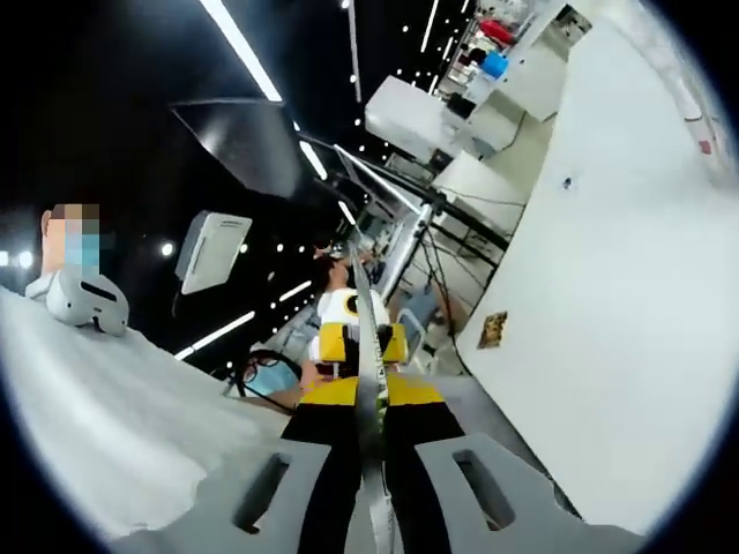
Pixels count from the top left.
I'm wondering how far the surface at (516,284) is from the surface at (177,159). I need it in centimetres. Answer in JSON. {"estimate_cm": 248.4}
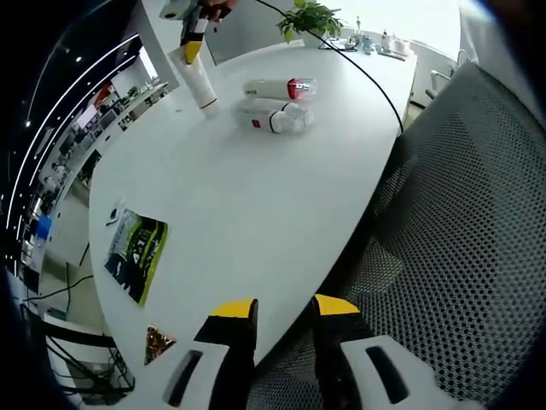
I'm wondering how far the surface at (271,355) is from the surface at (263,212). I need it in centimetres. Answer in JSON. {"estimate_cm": 13.9}
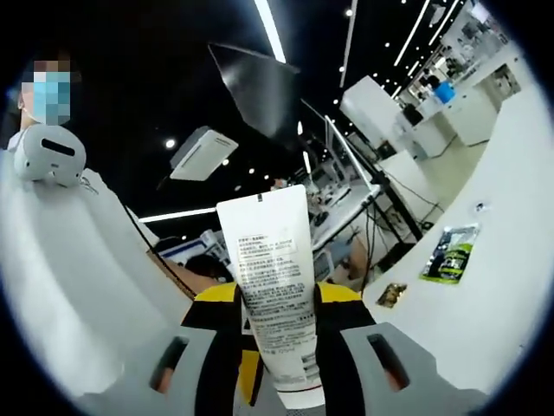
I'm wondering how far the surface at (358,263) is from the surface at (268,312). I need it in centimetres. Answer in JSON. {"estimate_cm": 163.6}
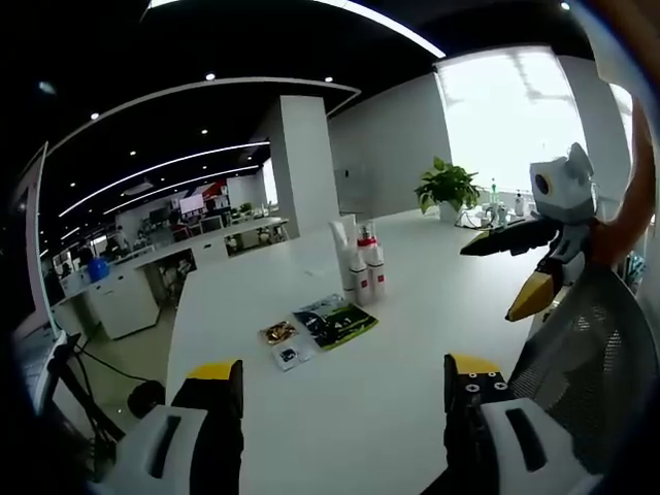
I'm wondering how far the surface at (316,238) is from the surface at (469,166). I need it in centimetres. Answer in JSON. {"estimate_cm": 215.6}
